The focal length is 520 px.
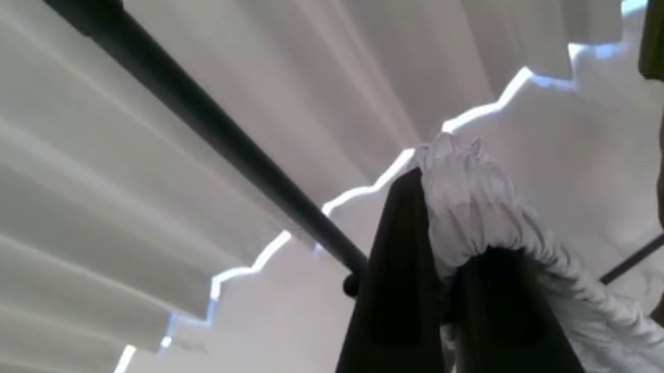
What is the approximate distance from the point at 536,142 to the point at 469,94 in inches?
8.59

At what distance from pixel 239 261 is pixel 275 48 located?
0.675m

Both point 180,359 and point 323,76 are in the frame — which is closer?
point 323,76

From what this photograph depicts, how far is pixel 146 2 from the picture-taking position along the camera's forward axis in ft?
2.967

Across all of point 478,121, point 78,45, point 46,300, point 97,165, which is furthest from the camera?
point 478,121

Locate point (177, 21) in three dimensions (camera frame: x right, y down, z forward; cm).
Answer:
(-26.7, -28.9, 94.5)

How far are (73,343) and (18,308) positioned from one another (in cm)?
23.0

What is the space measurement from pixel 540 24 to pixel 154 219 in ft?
3.394

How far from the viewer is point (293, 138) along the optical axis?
1.250 m

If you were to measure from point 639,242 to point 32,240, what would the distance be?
1.273m

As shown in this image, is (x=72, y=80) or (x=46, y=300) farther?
(x=46, y=300)

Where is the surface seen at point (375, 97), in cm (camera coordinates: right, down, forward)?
(10.9, -21.2, 123.7)

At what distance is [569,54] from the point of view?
128.2 cm

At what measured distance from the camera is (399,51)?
3.832 ft

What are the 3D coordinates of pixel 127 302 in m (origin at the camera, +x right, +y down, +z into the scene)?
(-0.514, 0.297, 1.372)

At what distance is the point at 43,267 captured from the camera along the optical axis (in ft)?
3.850

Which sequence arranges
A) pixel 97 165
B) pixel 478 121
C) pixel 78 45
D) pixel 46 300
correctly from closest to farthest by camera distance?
pixel 78 45 < pixel 97 165 < pixel 46 300 < pixel 478 121

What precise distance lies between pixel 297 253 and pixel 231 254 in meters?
0.183

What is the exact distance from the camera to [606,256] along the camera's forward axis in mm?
1080

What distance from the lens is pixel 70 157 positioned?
1036mm

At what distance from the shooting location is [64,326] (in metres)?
1.308

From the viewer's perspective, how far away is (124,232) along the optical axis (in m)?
1.247

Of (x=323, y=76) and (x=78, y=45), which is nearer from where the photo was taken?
(x=78, y=45)
